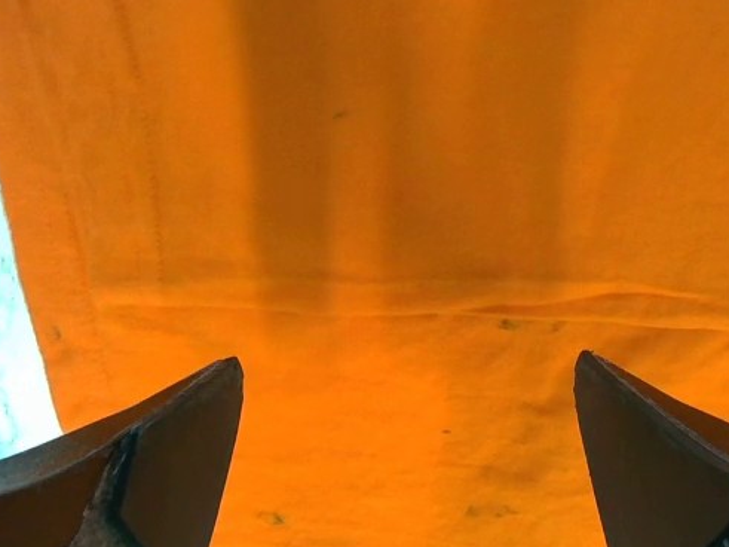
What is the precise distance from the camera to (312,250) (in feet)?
0.566

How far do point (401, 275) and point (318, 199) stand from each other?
3.3cm

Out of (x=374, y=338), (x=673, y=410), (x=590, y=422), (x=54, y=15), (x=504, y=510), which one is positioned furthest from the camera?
(x=504, y=510)

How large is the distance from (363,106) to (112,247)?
87 millimetres

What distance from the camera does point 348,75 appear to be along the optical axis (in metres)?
0.151

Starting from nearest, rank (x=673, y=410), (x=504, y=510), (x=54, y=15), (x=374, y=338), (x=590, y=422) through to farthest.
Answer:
(x=673, y=410) < (x=590, y=422) < (x=54, y=15) < (x=374, y=338) < (x=504, y=510)

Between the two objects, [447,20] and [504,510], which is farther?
[504,510]

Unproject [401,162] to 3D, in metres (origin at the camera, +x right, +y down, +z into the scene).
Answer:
(0.010, -0.030, 0.158)

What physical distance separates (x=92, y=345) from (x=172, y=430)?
0.342 feet

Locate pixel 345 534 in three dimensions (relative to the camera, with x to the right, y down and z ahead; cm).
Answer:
(-0.8, 10.3, 22.5)

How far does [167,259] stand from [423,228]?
0.255 ft

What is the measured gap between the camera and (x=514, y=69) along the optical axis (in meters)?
0.145

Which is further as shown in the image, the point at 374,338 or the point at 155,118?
the point at 374,338

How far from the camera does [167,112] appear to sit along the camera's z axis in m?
0.160

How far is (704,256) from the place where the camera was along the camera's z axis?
0.512ft

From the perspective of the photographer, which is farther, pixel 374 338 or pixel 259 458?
pixel 259 458

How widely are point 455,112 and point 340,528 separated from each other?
16.2 cm

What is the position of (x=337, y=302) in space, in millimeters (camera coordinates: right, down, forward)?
(-8, 9, 179)

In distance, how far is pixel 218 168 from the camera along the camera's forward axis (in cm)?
16.6

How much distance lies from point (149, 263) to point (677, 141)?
153 millimetres

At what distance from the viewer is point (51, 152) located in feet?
0.557

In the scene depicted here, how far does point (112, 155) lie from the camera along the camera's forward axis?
0.548 ft

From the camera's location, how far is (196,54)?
0.154 metres
